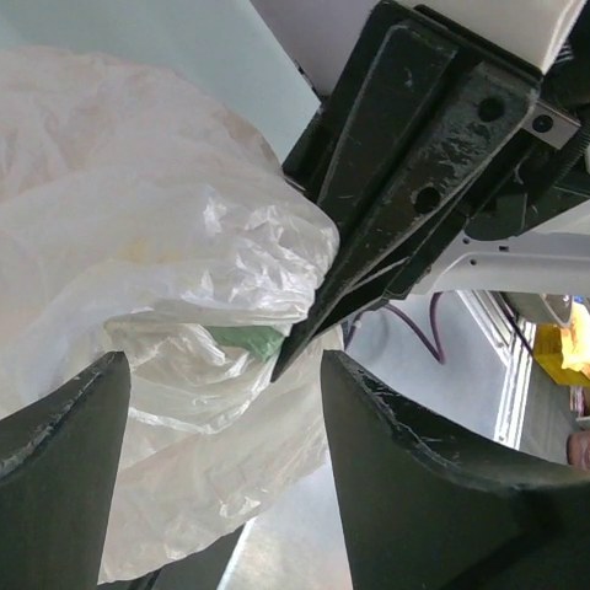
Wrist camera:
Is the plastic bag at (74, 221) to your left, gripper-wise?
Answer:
yes
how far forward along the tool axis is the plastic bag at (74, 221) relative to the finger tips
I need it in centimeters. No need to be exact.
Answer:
5 cm
